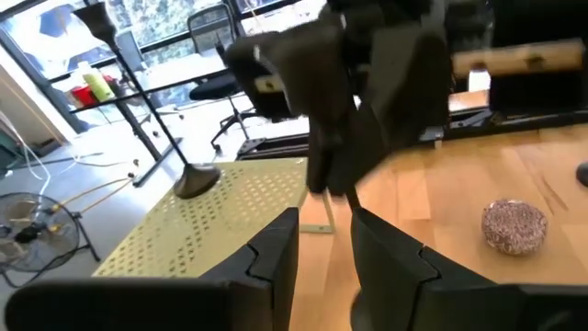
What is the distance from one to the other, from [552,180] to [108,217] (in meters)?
2.670

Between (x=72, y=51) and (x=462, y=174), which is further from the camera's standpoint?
(x=72, y=51)

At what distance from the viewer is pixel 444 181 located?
468 mm

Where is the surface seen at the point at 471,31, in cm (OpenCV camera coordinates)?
(7.7, -6.0, 12.9)

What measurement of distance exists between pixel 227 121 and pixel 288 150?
2.263 metres

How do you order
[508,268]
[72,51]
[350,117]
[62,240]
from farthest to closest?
[72,51]
[62,240]
[508,268]
[350,117]

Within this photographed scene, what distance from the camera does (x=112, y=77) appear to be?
220.8cm

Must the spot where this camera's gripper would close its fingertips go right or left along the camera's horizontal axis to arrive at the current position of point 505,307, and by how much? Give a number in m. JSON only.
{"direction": "right", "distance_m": 0.016}

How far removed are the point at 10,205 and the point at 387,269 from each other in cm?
252.6

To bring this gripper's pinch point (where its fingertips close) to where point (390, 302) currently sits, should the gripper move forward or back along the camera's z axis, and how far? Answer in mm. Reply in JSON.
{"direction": "back", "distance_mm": 38}

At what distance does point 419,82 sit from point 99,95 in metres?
2.472

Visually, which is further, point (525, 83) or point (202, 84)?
point (202, 84)

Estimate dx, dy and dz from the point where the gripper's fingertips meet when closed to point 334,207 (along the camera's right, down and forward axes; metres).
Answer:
(0.053, 0.046, 0.388)

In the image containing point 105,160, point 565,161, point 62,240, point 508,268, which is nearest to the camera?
point 508,268

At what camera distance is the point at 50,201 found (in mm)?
1865

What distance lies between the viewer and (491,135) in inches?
20.45

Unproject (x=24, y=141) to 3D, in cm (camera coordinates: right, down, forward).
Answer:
(-370.9, -37.1, 400.6)

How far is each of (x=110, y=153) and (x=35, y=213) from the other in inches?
66.08

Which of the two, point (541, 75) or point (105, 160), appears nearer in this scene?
point (541, 75)

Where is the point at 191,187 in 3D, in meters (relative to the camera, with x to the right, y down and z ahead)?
(-0.140, 0.025, 0.396)

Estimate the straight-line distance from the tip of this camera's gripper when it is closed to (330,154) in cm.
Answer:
3.3

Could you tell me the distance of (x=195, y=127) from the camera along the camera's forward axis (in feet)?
10.746

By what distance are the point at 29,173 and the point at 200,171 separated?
15.005 ft

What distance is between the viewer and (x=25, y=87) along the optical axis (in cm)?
373.0

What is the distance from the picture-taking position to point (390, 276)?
0.071m

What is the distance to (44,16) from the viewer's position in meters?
3.330

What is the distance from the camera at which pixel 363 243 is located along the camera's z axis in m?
0.089
